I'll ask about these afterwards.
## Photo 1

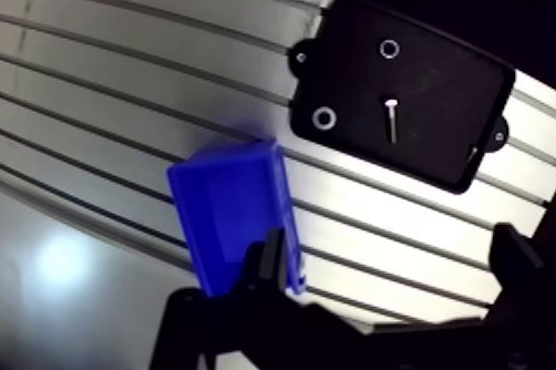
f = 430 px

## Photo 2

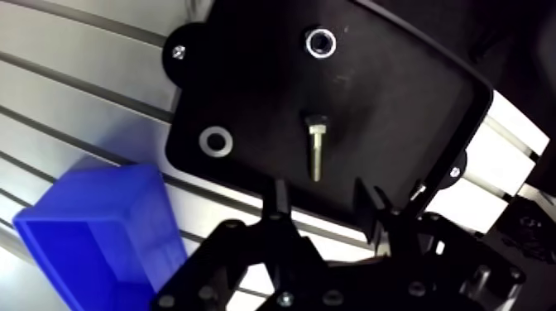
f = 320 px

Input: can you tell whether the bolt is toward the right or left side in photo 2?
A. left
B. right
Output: A. left
